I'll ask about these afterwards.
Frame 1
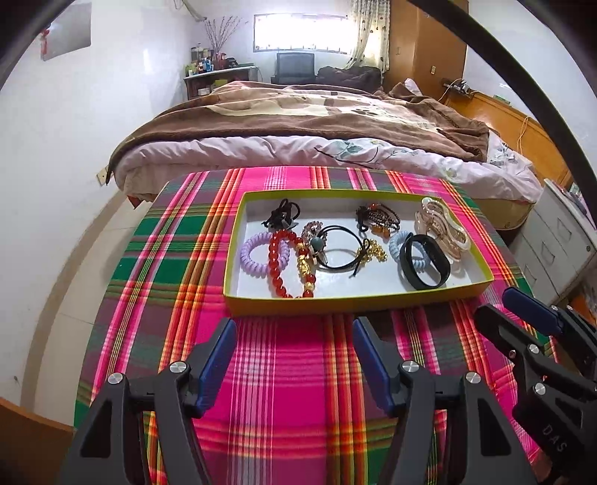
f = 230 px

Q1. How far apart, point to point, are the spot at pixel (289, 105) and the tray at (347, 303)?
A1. about 1.037 meters

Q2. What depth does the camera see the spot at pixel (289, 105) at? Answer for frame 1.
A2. about 0.886 meters

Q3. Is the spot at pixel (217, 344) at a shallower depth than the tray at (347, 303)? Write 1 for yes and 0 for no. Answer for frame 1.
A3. 1

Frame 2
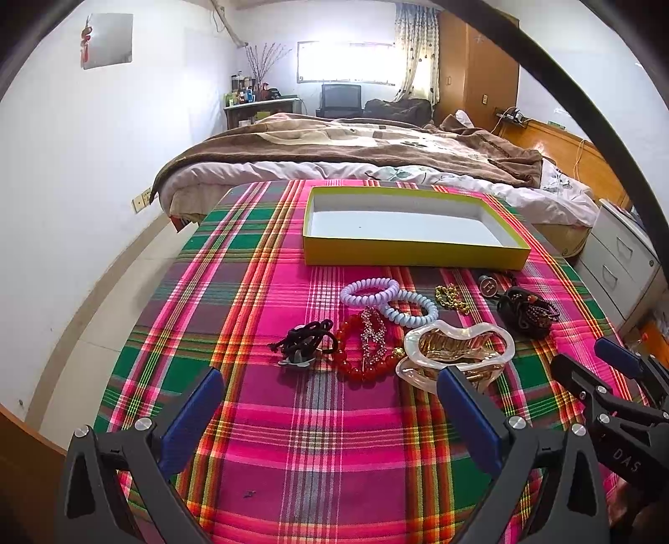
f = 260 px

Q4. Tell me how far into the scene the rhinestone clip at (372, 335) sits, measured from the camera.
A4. about 0.186 meters

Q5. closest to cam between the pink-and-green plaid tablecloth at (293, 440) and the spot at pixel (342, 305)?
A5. the pink-and-green plaid tablecloth at (293, 440)

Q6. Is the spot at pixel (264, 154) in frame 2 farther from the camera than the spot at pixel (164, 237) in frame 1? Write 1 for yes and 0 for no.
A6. 1

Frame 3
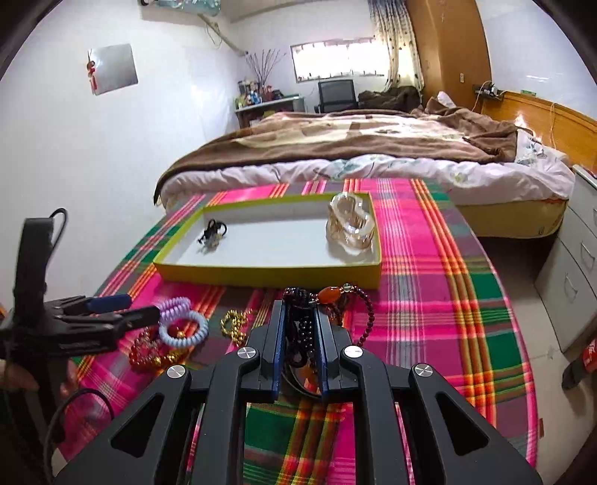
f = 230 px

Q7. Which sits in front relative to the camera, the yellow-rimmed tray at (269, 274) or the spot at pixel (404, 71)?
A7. the yellow-rimmed tray at (269, 274)

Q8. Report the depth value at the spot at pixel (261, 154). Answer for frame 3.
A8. about 0.861 meters

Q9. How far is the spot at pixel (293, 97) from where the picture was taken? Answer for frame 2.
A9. about 2.168 meters

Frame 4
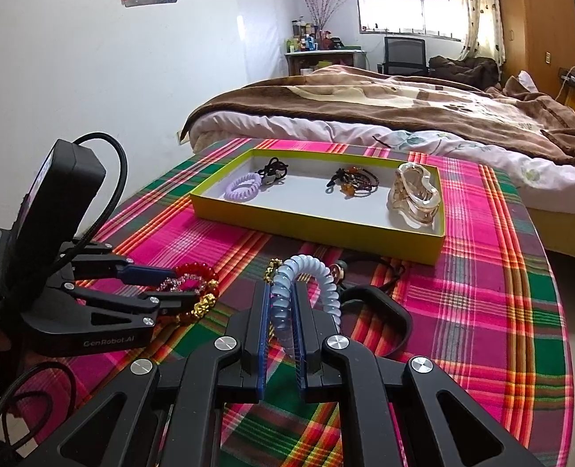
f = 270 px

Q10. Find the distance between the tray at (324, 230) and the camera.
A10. about 0.252 meters

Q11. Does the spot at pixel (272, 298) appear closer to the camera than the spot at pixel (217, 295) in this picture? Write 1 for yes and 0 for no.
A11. 1

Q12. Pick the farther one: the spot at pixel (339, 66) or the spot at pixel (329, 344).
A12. the spot at pixel (339, 66)

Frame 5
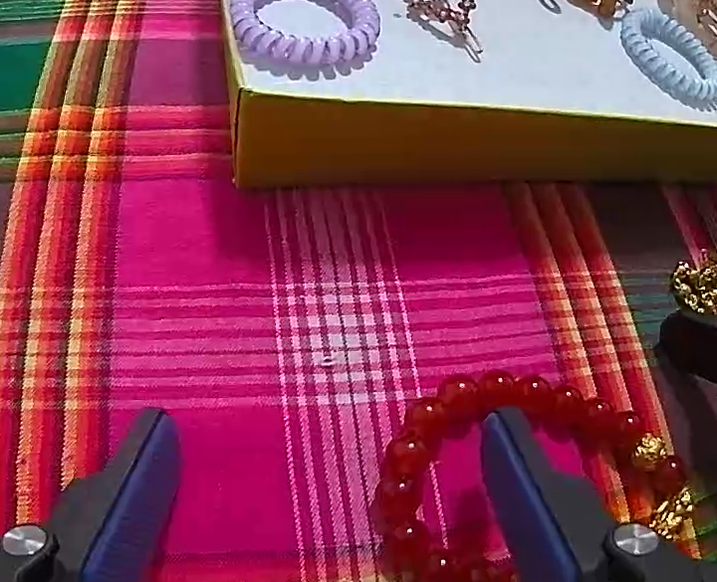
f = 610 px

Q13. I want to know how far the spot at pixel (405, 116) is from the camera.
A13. about 0.144 meters

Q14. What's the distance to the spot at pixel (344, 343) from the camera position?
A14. about 0.145 meters

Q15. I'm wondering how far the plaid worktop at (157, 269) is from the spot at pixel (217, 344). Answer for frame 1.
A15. about 0.186 meters

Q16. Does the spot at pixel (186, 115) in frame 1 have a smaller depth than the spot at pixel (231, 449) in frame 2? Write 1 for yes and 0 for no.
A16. 0

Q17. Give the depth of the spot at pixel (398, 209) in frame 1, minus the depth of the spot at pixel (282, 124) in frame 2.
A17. -0.766 meters

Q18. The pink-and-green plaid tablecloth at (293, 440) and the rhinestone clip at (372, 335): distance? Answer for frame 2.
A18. about 0.093 meters

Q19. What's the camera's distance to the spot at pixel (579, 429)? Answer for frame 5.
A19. about 0.144 meters

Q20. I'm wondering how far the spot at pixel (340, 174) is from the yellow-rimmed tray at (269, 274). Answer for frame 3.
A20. about 0.522 meters

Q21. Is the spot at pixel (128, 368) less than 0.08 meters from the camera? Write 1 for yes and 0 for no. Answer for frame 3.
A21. 0

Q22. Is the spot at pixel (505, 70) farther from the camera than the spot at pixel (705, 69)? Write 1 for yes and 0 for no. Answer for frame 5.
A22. 0

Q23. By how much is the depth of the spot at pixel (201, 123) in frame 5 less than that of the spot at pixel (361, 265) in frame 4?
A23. 0.069 meters

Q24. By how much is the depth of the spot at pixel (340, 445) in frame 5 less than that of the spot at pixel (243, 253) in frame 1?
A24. 0.102 meters

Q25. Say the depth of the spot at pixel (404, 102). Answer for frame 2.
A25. about 2.051 meters

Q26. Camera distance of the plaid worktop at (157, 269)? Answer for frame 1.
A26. about 0.229 meters

